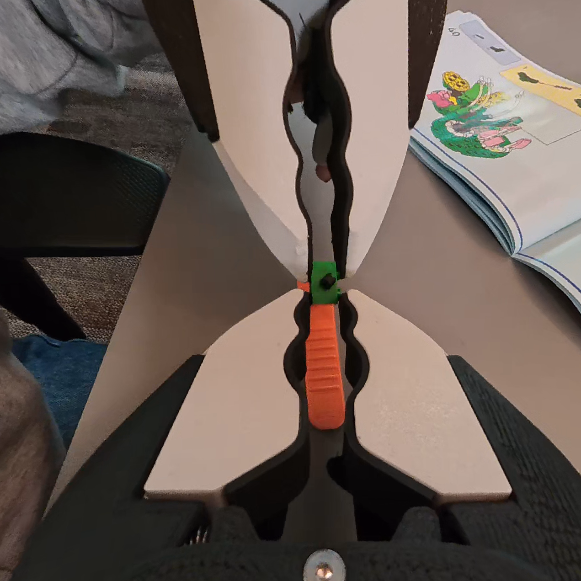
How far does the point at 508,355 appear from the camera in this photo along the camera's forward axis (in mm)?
158

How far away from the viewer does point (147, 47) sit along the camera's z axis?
22.4 cm

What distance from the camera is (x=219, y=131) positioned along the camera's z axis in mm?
121

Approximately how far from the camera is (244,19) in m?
0.116

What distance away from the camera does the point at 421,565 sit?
4.6 cm

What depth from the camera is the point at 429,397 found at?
3.08 inches

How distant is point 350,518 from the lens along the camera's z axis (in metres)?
0.131

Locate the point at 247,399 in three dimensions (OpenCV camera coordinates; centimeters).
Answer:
(-0.9, 2.5, 8.2)

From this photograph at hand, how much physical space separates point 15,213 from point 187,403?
8.55 inches

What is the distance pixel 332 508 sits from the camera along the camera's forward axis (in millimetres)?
133

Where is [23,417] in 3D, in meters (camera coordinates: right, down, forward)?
(-0.139, 0.069, 0.208)

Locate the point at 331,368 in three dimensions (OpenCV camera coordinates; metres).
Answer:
(0.018, 0.032, 0.145)

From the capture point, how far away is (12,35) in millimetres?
212
